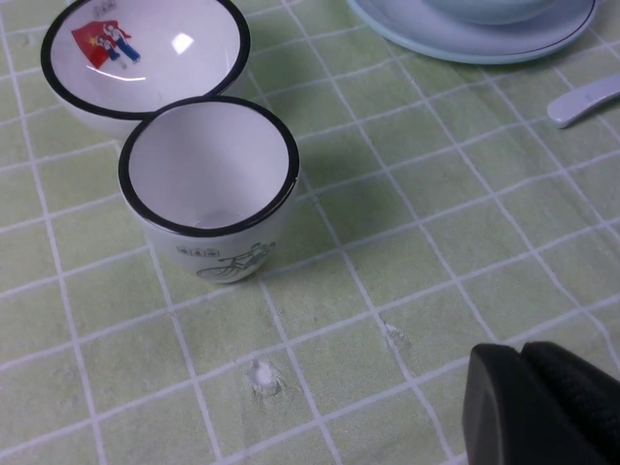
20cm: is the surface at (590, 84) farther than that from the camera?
Yes
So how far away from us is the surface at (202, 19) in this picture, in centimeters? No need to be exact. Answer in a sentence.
It's roughly 35cm from the lens.
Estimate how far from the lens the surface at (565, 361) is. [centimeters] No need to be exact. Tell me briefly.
Roughly 11cm.
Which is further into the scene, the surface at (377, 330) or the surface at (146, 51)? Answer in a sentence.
The surface at (146, 51) sits farther back.
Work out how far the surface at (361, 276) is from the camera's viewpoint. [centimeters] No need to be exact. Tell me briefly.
Roughly 31cm.
